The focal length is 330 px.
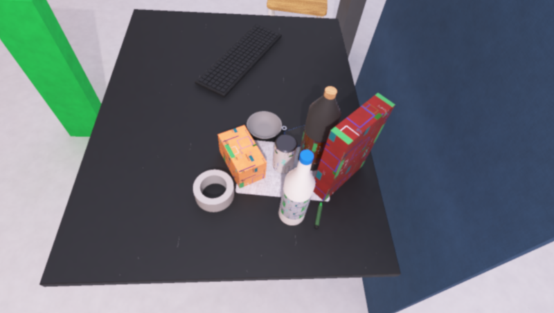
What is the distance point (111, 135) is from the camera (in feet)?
3.53

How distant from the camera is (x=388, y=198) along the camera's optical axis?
1.44 metres

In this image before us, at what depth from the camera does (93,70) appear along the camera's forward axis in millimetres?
2500

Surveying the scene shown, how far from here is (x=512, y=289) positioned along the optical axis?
180.0cm

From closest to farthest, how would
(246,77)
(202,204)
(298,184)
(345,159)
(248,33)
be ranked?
1. (298,184)
2. (345,159)
3. (202,204)
4. (246,77)
5. (248,33)

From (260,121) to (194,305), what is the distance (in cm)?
105.5

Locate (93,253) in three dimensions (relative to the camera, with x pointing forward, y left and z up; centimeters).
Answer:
(86.2, 47.4, -25.3)

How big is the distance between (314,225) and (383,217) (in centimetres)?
21.2

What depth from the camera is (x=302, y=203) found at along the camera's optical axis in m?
0.83

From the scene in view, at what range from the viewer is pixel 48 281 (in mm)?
818

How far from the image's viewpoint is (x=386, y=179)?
1472 mm

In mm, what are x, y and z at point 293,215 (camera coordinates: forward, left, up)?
(892, -44, -161)

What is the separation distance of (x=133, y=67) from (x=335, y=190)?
0.88 metres

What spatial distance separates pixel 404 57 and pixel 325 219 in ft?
2.51

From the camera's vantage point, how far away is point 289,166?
3.305 ft

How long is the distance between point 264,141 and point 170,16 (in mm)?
787

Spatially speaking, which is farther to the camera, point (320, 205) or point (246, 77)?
point (246, 77)

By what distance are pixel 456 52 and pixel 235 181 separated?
0.76 meters

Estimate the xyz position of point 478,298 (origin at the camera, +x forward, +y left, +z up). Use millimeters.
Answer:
(1762, -1080, -762)

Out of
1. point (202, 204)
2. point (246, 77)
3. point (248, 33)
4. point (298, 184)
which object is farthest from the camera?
point (248, 33)

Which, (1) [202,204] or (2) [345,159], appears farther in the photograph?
(1) [202,204]

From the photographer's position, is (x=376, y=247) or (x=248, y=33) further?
(x=248, y=33)

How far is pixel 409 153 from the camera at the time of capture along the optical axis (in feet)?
4.12
